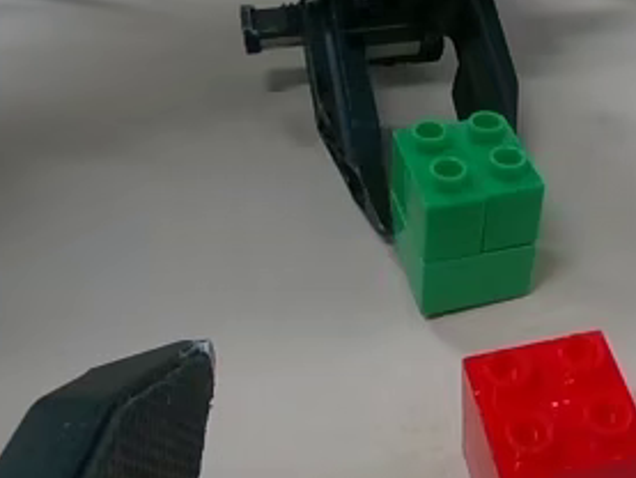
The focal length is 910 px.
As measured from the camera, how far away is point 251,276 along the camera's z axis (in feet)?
0.846

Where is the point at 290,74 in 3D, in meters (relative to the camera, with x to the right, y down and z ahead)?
(-0.008, -0.056, 0.319)

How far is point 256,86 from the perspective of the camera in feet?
1.040

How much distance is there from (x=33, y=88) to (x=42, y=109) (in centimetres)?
1.3

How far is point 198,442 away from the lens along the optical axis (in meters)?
0.095

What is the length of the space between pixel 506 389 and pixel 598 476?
0.080ft

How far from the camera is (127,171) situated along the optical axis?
0.966ft

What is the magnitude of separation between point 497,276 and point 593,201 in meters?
0.050

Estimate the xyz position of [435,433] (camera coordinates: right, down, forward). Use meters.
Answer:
(0.029, 0.046, 0.216)

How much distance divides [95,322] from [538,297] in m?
0.119

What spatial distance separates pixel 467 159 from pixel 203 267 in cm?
8.3

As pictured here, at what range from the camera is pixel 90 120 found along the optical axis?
315 mm

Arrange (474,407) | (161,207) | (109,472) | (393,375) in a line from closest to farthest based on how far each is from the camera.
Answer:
1. (109,472)
2. (474,407)
3. (393,375)
4. (161,207)

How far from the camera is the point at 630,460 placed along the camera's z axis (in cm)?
16.7

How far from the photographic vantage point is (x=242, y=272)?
260 millimetres

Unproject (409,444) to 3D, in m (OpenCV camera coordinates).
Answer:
(0.022, 0.049, 0.215)

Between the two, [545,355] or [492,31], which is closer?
[545,355]

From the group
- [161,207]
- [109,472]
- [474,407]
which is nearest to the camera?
[109,472]

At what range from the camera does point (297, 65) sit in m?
0.322

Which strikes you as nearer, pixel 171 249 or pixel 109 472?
pixel 109 472

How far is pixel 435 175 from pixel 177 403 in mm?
136

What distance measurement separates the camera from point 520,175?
216 millimetres

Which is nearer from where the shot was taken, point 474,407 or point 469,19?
point 474,407
